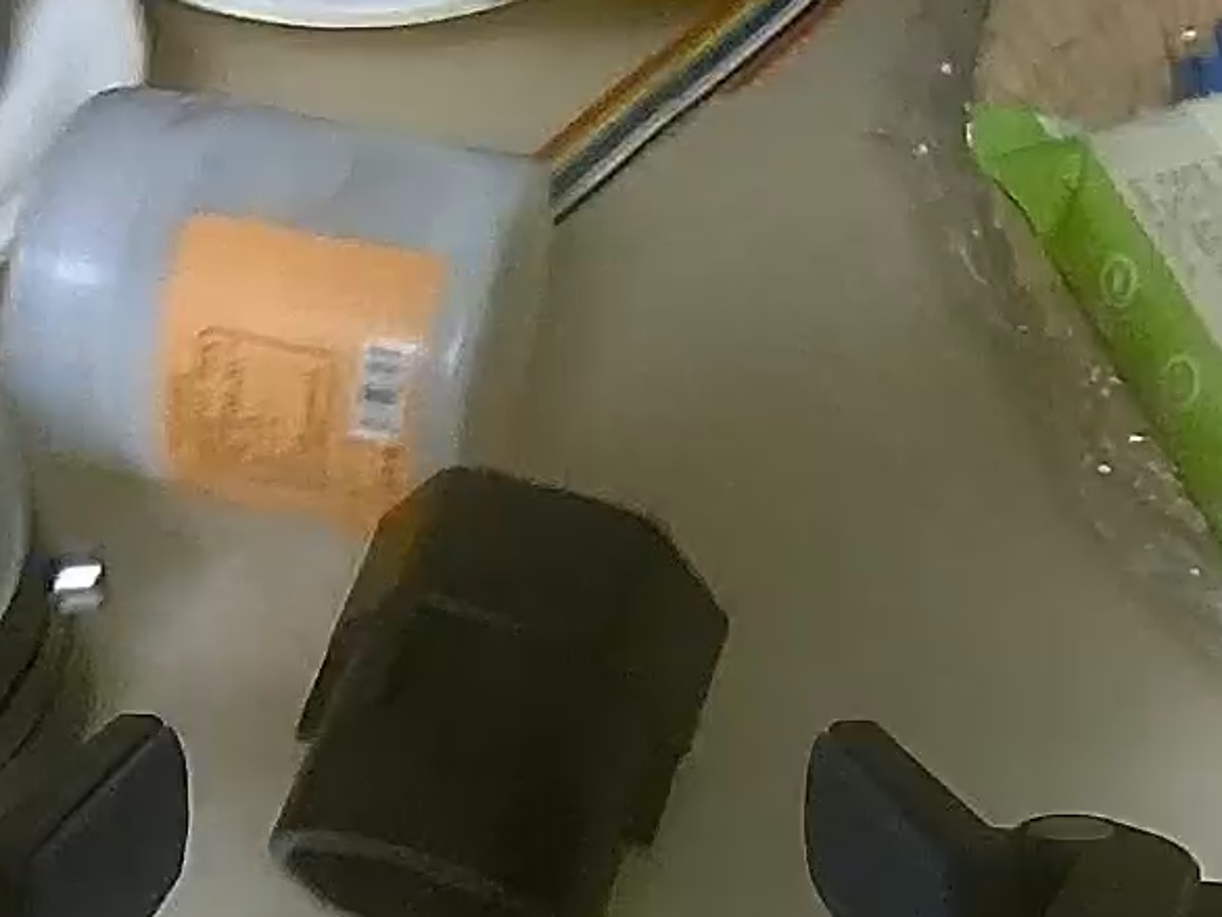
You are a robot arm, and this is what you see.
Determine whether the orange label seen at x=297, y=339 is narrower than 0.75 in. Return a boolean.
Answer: False
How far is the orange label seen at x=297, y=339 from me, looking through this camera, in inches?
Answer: 7.2 in
